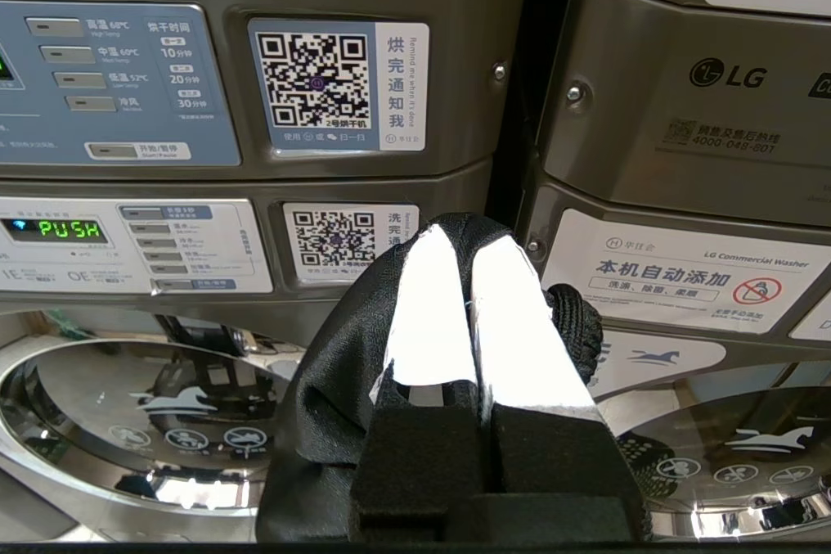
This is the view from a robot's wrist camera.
Q: How wide is the QR sticker at <312, 61> from the gripper's point of view? (in cm) Digits only.
A: 6.1
Q: What's the depth of the QR sticker at <312, 61> in this frame? (in cm) Digits only.
A: 30.5
